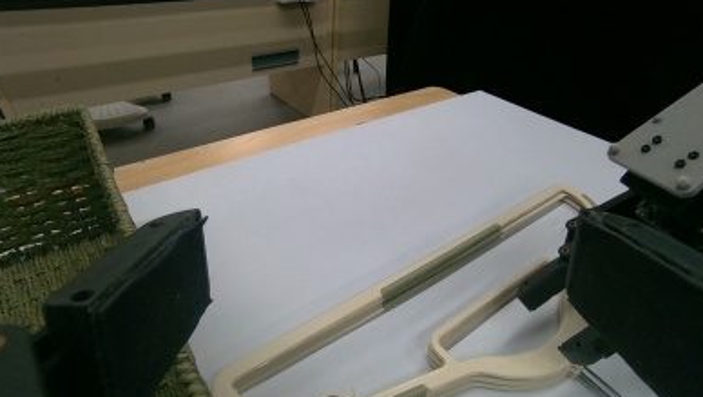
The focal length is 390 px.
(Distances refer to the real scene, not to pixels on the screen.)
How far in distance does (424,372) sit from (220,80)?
1.483 meters

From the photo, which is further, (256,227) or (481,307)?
(256,227)

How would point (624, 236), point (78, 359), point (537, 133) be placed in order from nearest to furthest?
point (78, 359)
point (624, 236)
point (537, 133)

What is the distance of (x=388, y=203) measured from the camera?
425 millimetres

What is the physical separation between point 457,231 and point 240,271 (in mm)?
212

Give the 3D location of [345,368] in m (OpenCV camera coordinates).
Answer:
(-0.004, 0.116, 0.267)

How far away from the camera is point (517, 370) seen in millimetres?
266

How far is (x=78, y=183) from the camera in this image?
0.326m

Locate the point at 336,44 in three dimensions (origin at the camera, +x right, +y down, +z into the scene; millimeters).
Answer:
(-66, -662, 1692)

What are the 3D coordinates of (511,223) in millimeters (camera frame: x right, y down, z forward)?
(166, 26, 407)

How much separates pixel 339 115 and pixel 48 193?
0.426 metres

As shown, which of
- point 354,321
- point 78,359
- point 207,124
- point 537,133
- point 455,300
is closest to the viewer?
point 78,359

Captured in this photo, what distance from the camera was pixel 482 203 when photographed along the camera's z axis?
435 millimetres

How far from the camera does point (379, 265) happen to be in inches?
13.74

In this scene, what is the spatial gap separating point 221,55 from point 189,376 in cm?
151.9

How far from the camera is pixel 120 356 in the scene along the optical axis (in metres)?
0.060

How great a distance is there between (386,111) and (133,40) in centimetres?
103.5

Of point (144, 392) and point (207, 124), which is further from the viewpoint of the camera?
point (207, 124)

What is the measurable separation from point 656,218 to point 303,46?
5.169 ft

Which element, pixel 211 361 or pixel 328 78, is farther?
pixel 328 78

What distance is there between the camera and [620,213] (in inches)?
10.44

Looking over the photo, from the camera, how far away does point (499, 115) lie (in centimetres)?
63.6

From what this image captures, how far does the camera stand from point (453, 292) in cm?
32.8
